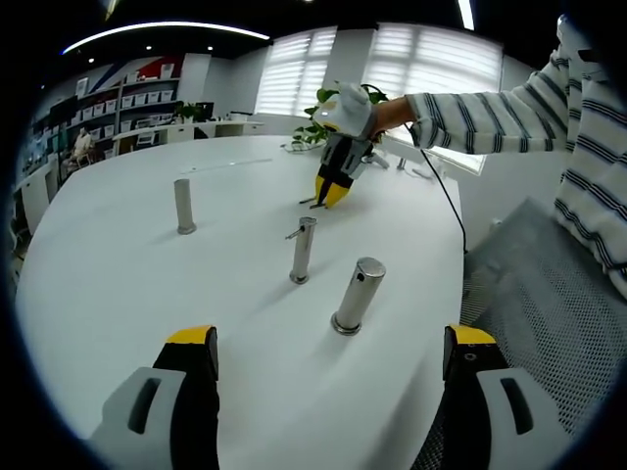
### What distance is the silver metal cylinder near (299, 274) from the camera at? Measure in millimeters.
Somewhere near 189 millimetres.

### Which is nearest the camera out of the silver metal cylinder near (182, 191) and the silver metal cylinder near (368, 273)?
The silver metal cylinder near (368, 273) is closest.

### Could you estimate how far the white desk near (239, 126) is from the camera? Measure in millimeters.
That's 2689 millimetres.

